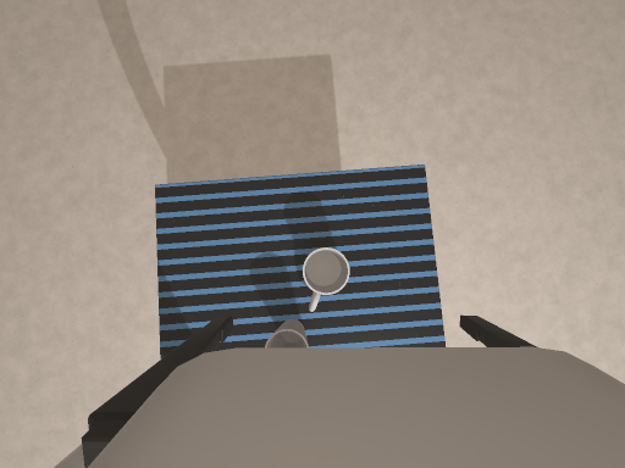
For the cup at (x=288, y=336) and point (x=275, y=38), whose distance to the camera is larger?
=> point (x=275, y=38)
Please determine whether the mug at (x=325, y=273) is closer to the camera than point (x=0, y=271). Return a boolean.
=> true
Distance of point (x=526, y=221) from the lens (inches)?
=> 47.7
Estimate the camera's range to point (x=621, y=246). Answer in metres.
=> 1.204
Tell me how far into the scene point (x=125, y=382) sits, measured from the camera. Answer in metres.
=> 1.153
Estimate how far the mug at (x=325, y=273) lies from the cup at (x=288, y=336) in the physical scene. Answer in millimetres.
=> 134
